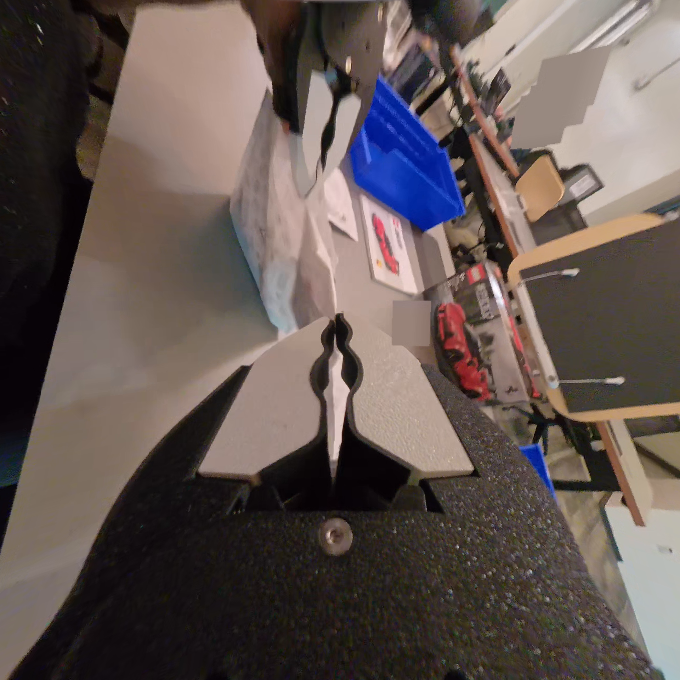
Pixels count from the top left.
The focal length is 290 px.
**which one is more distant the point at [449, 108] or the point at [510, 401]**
the point at [449, 108]

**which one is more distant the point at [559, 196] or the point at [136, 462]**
the point at [559, 196]

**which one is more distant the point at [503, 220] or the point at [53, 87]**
the point at [503, 220]

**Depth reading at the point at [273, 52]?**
219 mm

